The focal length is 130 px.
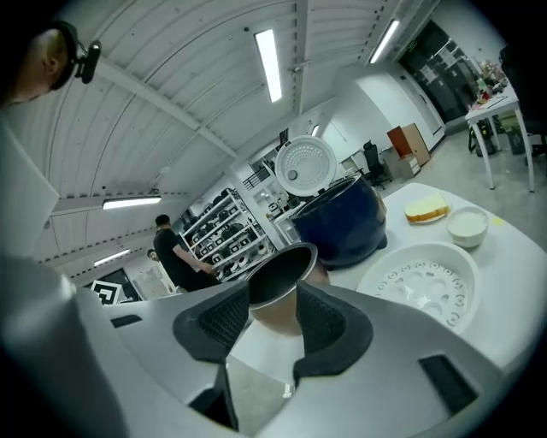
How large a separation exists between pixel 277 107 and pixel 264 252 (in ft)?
11.106

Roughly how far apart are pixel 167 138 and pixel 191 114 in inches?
20.62

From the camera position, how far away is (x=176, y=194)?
3.090 m

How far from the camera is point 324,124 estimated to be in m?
3.608

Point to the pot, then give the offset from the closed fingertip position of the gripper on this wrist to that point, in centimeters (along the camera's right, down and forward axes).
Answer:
(279,276), offset (3.0, 13.5, 27.3)

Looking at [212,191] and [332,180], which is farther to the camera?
[212,191]

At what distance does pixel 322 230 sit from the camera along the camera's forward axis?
0.312 m

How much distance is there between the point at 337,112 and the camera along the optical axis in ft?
9.453

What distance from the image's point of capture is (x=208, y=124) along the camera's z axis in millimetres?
1848

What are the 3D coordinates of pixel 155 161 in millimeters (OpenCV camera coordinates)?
(-2026, -966, 1709)

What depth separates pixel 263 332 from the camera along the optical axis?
28.8 centimetres

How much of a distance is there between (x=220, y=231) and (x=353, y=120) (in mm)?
4646

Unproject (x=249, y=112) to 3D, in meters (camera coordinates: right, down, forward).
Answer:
(-0.446, -2.065, 2.144)

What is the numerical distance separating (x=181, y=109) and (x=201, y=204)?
302.3cm

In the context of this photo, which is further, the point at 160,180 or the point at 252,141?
the point at 252,141

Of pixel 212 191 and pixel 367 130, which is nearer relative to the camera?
pixel 367 130

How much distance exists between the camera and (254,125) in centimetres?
262.8

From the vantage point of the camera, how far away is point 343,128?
10.352ft
